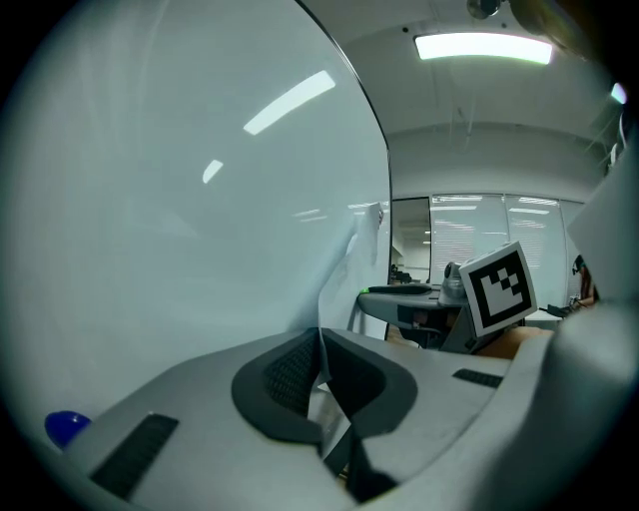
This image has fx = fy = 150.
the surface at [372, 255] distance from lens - 25 centimeters.
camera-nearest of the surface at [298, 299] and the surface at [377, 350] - The surface at [377, 350].
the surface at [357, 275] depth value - 20 centimeters.
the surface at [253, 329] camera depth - 8 centimeters.
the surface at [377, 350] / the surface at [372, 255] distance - 19 centimeters.
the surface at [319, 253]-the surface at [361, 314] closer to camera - The surface at [319, 253].
